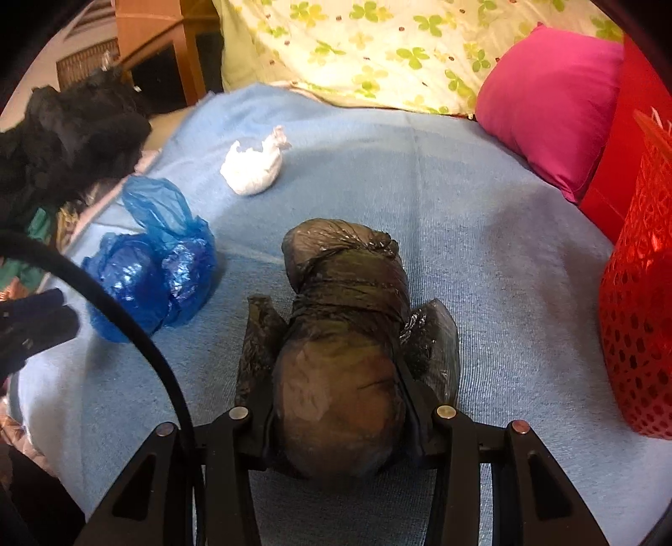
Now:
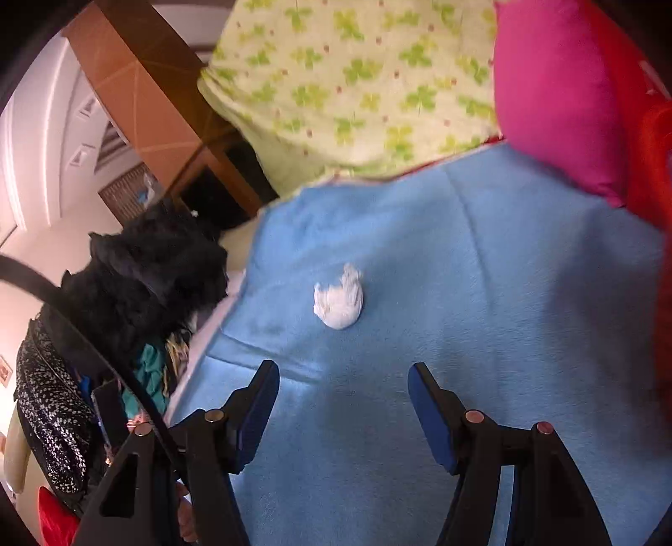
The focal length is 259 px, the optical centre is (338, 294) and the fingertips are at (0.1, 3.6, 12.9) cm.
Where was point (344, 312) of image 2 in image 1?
[255, 175]
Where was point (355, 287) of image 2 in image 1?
[277, 152]
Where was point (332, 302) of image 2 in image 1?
[245, 163]
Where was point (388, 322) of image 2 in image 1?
[300, 196]
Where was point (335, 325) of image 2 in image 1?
[239, 189]
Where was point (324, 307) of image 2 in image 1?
[234, 167]
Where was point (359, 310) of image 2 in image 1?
[272, 178]
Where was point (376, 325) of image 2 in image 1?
[286, 197]
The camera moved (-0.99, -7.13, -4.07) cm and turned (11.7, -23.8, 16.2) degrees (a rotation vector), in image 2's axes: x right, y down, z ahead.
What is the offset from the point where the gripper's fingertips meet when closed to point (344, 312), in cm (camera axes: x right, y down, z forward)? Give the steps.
In image 1: (255, 175)
Lens distortion: too large to triangulate
Estimated depth ≈ 29.3 cm
Right of the camera = (x - centre x) * depth / focal length = (344 - 338) * 29.3 / 259 = 0.7 cm
Down from the camera = (y - centre y) * depth / focal length = (312 - 294) * 29.3 / 259 = 2.0 cm
Offset = (right, down, depth) - fingertips = (0.7, 2.0, 29.3) - (0.1, 3.6, 12.9) = (0.6, -1.6, 16.4) cm
Is that point where the fingertips would close? no
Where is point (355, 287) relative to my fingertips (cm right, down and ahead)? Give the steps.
In image 1: (277, 152)
Lens distortion: too large to triangulate
Estimated depth ≈ 28.8 cm
Right of the camera = (x - centre x) * depth / focal length = (355 - 338) * 28.8 / 259 = 1.9 cm
Down from the camera = (y - centre y) * depth / focal length = (287 - 294) * 28.8 / 259 = -0.8 cm
Offset = (right, down, depth) - fingertips = (1.9, -0.8, 28.8) - (0.1, 3.6, 12.9) = (1.8, -4.4, 15.9) cm
Is that point where the fingertips would close? no
